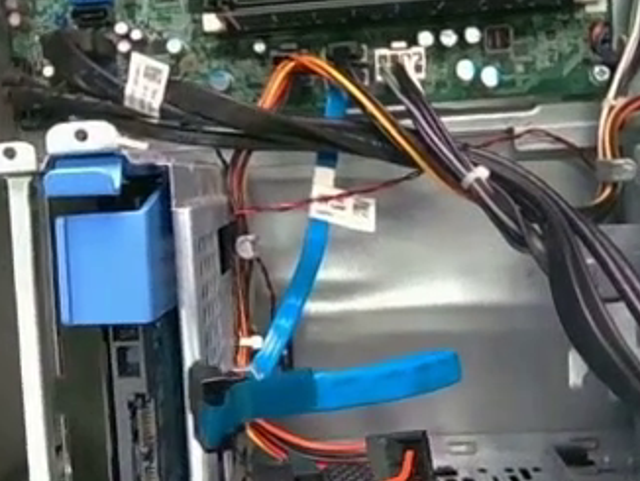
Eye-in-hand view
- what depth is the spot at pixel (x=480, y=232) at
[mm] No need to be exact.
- ~336 mm.
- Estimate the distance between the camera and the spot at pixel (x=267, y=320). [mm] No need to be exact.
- ~294 mm.
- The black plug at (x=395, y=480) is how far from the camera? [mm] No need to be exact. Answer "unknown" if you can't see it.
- ~190 mm.
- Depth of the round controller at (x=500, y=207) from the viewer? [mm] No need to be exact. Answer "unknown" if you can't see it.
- unknown
